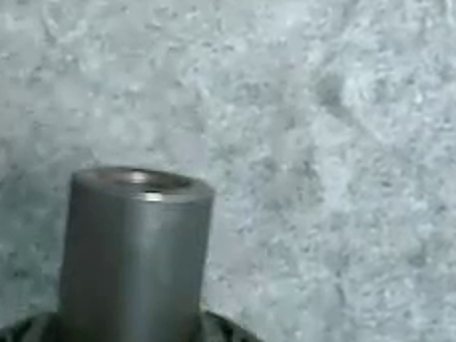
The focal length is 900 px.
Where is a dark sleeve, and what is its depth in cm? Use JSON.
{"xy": [136, 259], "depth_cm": 11.2}
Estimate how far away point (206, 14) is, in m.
0.209
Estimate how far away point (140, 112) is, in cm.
19.9
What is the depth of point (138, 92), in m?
0.201
